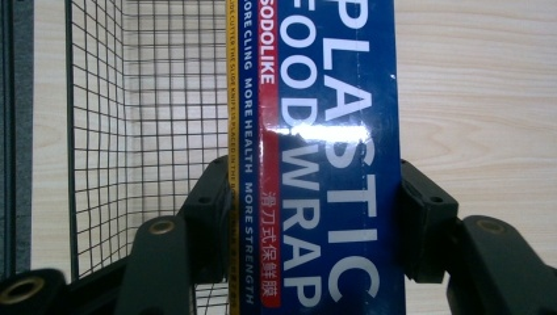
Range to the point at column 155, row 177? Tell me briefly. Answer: The point at column 155, row 177 sits about 24.5 centimetres away.
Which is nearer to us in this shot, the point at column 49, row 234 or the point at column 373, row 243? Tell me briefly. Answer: That would be the point at column 373, row 243.
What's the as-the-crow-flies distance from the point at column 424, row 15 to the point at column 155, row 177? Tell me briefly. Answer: It comes to 28.9 centimetres.
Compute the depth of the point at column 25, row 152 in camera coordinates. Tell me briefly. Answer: Somewhere near 80.5 centimetres.
